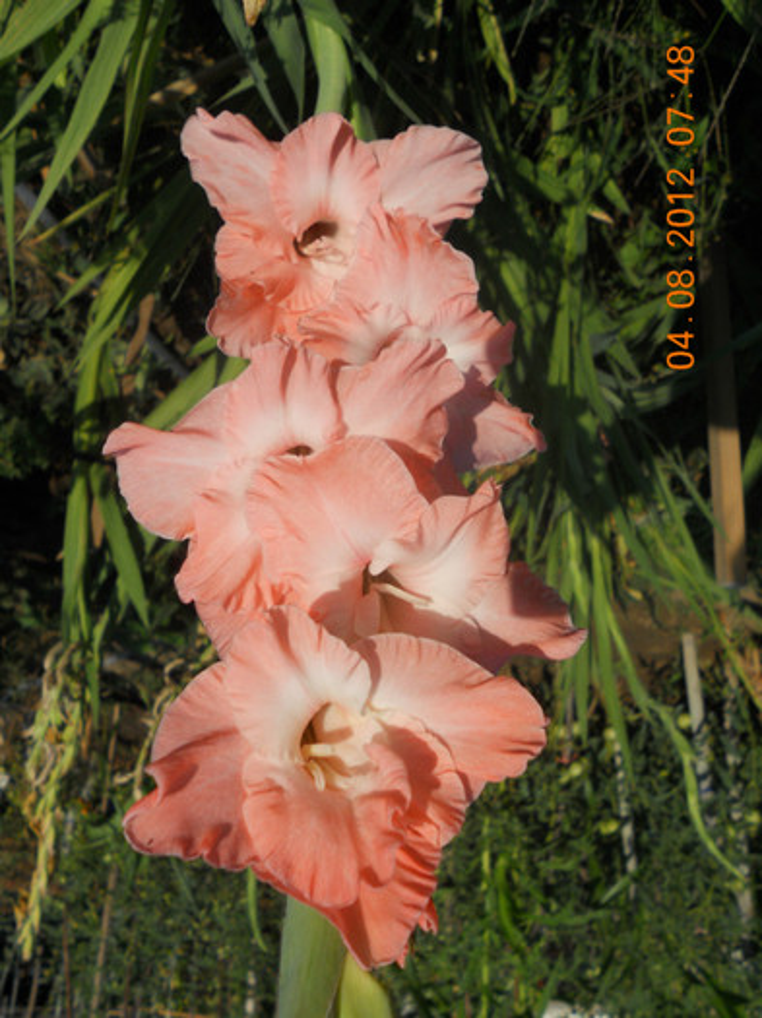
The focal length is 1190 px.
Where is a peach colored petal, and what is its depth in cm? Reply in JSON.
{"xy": [196, 782], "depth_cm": 33.1}
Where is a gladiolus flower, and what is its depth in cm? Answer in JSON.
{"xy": [334, 768], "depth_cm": 34.8}
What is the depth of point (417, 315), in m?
0.39
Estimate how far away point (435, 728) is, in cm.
34.0
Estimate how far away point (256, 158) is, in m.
0.41
